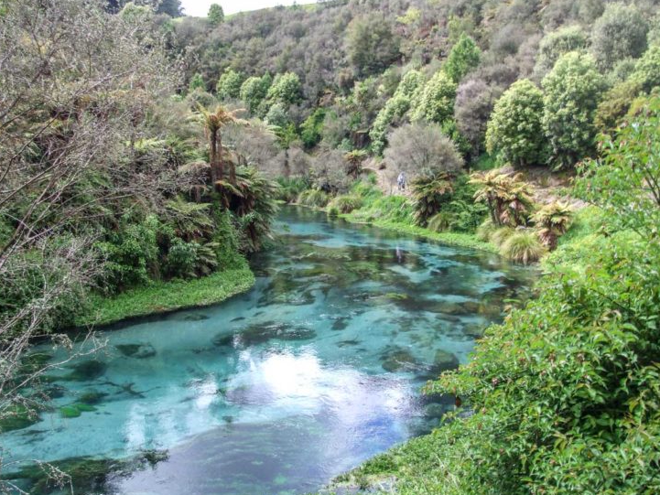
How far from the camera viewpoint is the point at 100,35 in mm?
4444

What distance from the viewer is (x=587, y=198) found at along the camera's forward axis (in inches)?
153

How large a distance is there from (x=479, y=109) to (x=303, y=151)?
1755 centimetres

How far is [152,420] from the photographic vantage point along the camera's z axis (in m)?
8.17

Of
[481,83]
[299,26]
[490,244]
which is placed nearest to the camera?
[490,244]

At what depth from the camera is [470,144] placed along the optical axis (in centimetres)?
3096

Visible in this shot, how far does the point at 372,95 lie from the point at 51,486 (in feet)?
138

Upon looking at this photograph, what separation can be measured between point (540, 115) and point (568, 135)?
2281 mm

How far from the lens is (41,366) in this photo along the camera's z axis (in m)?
9.48

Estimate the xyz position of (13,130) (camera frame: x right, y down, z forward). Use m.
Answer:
(-3.28, -1.21, 5.12)

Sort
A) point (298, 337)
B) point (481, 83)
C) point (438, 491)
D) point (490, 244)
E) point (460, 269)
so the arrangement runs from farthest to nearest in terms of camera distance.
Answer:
point (481, 83), point (490, 244), point (460, 269), point (298, 337), point (438, 491)

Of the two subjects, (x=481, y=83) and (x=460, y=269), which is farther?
(x=481, y=83)

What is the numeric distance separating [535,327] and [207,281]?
12.6 meters

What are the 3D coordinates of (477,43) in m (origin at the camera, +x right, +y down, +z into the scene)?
(11.68, -16.20, 39.64)

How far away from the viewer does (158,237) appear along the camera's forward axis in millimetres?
14765

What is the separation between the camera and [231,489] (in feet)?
20.8

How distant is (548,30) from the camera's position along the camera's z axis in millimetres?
32308

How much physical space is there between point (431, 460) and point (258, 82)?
50.3m

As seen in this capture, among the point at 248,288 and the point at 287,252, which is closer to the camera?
the point at 248,288

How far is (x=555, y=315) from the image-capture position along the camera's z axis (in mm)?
3604

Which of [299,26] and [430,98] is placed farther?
[299,26]

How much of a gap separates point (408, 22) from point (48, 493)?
171 feet

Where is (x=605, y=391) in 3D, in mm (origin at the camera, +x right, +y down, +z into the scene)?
(1792, 934, 3280)
